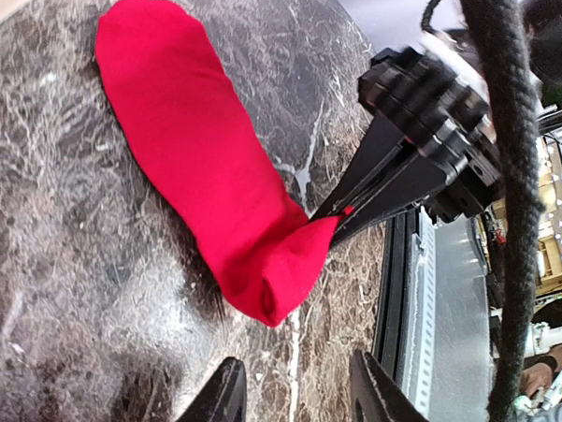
For the fingertips to be even with the red fabric sock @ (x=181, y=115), the arm must advance 87 mm.
The lateral shift required before the jaws line up with the red fabric sock is 55 mm to the left.
